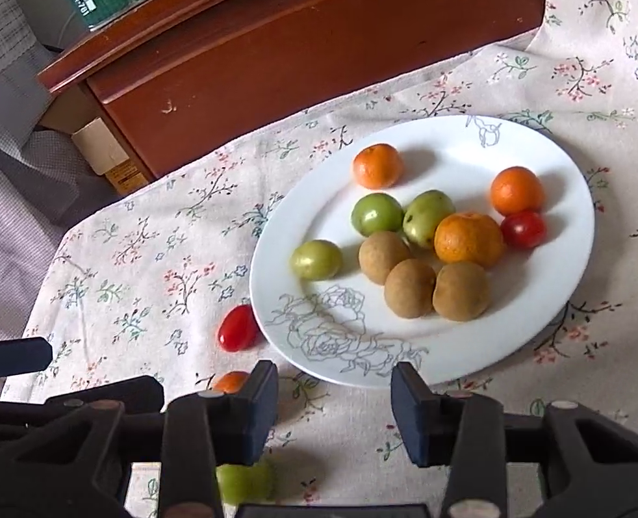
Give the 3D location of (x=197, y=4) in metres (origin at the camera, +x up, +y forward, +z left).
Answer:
(0.197, 0.331, 0.096)

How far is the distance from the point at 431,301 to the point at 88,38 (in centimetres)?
35.7

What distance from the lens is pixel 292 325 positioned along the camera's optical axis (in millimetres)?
264

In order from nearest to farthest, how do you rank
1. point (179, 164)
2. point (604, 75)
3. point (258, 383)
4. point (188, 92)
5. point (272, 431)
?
point (258, 383)
point (272, 431)
point (604, 75)
point (188, 92)
point (179, 164)

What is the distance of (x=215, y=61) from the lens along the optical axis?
384 millimetres

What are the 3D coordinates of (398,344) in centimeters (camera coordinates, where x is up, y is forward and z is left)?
(-4.2, 23.1, -3.9)

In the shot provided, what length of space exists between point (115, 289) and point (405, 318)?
0.264 meters

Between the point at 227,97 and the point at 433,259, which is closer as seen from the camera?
the point at 433,259

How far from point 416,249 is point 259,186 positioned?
17.4cm

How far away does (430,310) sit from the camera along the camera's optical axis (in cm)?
24.0

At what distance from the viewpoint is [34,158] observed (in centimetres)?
55.1

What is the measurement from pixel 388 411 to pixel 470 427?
0.141 meters

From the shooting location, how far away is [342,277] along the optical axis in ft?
0.929

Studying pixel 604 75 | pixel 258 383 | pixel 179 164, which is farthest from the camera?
pixel 179 164

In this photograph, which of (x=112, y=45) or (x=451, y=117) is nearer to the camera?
(x=451, y=117)

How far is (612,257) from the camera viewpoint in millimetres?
217

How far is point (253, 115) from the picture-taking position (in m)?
0.424

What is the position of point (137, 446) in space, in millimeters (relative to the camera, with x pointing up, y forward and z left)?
(-36, 84, 35)

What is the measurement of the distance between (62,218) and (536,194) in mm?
609

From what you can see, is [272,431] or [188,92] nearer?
[272,431]

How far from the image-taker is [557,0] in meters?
0.304

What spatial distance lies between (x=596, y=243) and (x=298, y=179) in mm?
228

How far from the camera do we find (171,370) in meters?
0.298
